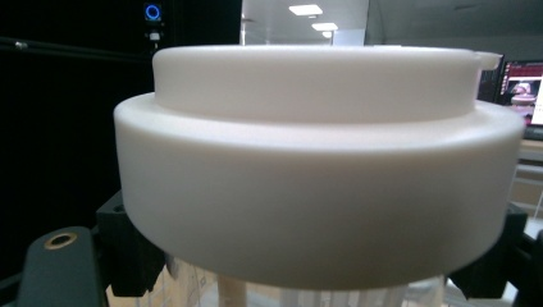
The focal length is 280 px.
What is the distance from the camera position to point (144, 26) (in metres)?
1.319

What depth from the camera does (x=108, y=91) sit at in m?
1.259

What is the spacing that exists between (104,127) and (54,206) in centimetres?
38.3

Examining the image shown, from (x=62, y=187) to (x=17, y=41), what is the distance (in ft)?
1.784

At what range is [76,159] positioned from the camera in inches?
45.54

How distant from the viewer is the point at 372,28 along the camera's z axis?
114.24 inches

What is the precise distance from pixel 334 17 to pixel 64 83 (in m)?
2.939

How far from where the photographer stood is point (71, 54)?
1077 millimetres

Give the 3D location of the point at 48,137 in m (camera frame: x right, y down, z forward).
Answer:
(-0.846, -0.060, 1.048)

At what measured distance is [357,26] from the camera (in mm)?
3146

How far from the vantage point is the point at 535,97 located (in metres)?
1.565

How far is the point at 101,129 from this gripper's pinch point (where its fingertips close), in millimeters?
1379

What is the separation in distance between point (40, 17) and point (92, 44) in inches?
7.72

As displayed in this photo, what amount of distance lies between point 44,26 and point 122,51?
31.9cm

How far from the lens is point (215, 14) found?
53.22 inches

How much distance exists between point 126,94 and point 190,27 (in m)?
0.457

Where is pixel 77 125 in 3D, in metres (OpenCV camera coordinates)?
(-0.802, -0.113, 1.145)

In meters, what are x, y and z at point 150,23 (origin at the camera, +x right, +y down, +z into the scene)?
(-0.574, -0.619, 1.319)

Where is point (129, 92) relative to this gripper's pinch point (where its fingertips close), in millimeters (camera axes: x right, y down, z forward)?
(-696, -302, 1238)

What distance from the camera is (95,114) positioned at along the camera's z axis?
121.2 cm
